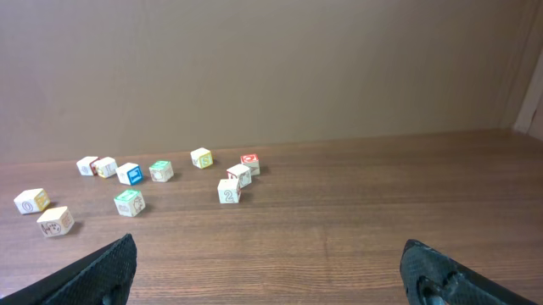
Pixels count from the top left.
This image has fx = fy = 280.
Query: how much further does the gripper need to advance to be level with the oval-marked cube located at (55, 220)
Roughly is fine.
Result: 240 mm
Query: Where is the oval-marked cube located at (55, 220) left-right relative to the gripper fingers, and how far? Roughly is fine.
Result: 308 mm to the left
